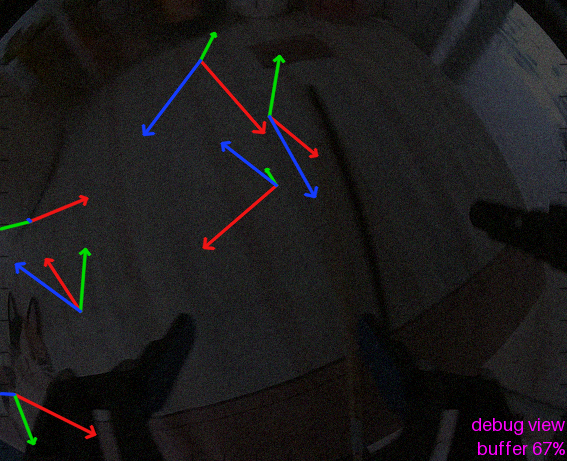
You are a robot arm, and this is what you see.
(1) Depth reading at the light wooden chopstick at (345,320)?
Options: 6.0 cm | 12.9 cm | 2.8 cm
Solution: 12.9 cm
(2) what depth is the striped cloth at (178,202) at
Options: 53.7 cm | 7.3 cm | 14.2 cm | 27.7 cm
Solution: 14.2 cm
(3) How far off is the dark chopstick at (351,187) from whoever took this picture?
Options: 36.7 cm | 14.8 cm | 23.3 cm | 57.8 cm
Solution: 14.8 cm
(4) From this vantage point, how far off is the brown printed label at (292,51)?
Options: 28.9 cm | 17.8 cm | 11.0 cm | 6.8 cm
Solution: 17.8 cm
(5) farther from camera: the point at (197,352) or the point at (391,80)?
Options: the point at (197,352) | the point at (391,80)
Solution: the point at (391,80)
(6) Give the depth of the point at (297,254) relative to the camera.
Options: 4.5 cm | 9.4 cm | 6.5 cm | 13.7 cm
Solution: 13.7 cm
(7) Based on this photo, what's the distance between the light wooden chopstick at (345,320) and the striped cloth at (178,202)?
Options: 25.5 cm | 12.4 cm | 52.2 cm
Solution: 12.4 cm
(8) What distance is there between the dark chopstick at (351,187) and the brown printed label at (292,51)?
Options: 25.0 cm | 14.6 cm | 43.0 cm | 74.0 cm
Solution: 14.6 cm
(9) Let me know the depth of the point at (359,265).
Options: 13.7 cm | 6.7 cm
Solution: 13.7 cm
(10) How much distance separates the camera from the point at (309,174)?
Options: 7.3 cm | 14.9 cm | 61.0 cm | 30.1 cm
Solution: 14.9 cm
